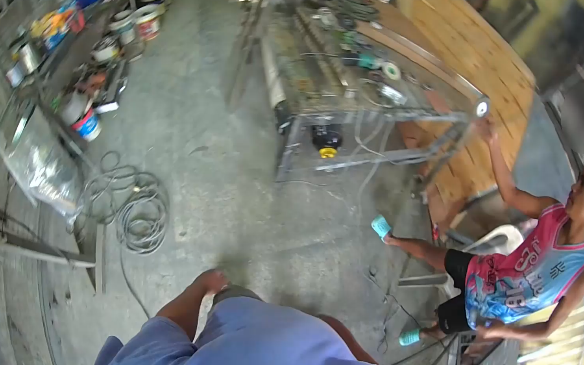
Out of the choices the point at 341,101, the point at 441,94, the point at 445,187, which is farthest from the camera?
the point at 445,187

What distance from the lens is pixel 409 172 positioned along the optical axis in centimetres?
173.2

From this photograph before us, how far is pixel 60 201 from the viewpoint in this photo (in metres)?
1.019

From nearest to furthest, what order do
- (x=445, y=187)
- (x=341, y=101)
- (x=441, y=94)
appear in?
(x=341, y=101) → (x=441, y=94) → (x=445, y=187)

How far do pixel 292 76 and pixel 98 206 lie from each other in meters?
1.439

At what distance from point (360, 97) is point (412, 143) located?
1.226 metres

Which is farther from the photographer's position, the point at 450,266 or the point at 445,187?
the point at 445,187

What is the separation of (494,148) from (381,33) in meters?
0.944

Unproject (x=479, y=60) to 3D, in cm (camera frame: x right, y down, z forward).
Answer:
(149.6, -93.5, 129.2)

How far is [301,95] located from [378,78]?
0.427m

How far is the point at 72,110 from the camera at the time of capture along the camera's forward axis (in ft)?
3.484

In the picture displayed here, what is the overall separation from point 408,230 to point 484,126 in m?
1.000

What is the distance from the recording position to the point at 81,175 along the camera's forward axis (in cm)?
115.9

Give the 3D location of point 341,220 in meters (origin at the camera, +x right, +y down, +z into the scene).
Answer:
(0.323, 0.244, 1.544)

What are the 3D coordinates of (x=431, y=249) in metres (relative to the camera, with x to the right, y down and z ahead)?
(0.744, 0.357, 1.097)

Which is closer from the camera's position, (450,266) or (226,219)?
(450,266)

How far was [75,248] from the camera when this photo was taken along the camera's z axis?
102.4cm

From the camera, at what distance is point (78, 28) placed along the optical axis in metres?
0.818

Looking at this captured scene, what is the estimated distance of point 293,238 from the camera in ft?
4.697

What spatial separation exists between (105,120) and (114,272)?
115.3 centimetres

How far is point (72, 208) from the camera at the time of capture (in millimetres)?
1059

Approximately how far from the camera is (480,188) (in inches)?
53.11
